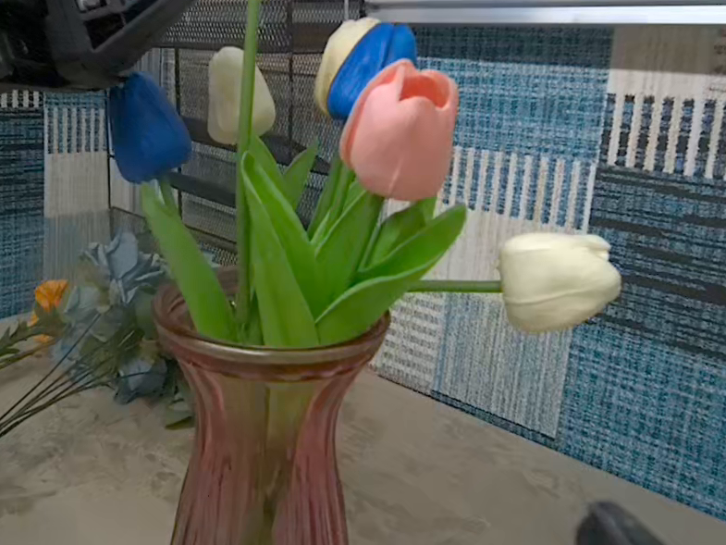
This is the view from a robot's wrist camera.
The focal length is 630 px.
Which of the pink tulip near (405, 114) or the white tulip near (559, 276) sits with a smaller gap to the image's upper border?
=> the pink tulip
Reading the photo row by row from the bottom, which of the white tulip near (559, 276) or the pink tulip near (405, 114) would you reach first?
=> the white tulip
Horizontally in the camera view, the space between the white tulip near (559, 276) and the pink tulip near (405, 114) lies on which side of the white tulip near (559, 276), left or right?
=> left
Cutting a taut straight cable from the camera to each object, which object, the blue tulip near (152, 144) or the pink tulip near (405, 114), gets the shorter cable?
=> the pink tulip
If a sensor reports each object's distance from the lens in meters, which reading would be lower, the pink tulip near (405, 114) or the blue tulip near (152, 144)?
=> the pink tulip
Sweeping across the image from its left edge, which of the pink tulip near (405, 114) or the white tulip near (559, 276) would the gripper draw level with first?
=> the pink tulip
